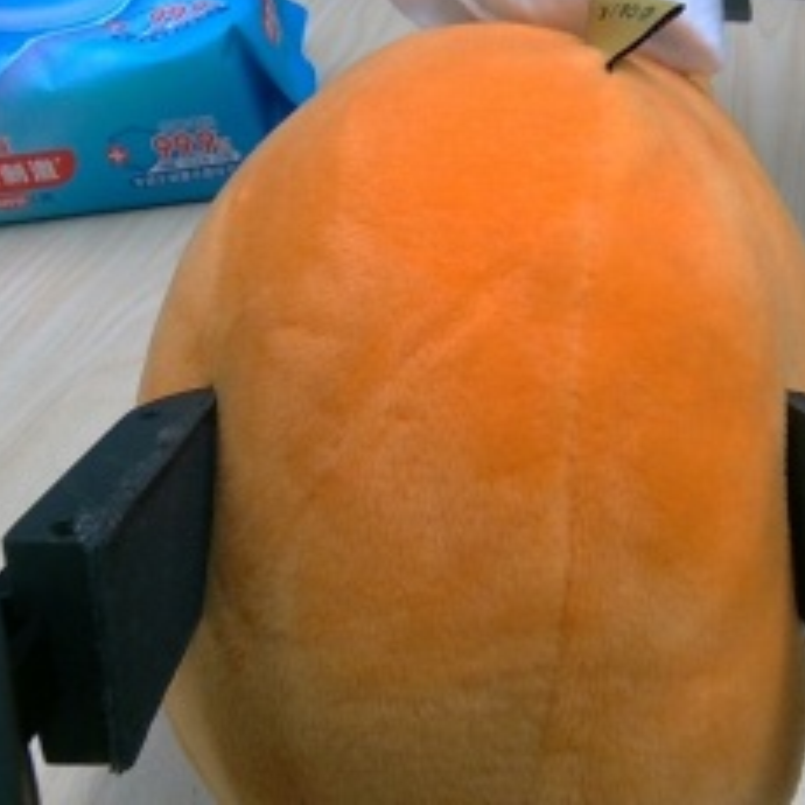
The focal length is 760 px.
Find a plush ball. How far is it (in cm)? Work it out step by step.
Location: (491, 309)
Edge pixels: (222, 414), (782, 414)
Apparent size = 782 − 222 = 560 px
Actual size ≈ 6.2 cm
Depth = focal length × actual size / apparent size = 760 × 6.2 / 560 = 8.4 cm
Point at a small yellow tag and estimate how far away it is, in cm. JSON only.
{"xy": [631, 12], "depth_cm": 9.5}
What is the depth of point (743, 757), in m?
0.076
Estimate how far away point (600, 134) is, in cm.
8.2
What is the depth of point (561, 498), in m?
0.073
